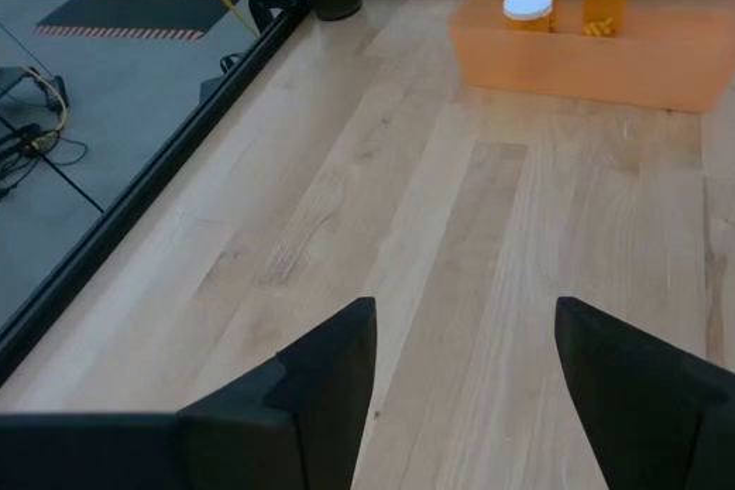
Query: Is the white cap @ column 528, row 3's pixel x-coordinate less than half the image width?
Result: no
Query: To approach the white cap @ column 528, row 3 from its side facing toward the gripper, should you come in from the right or left, in the camera's view?
Result: left
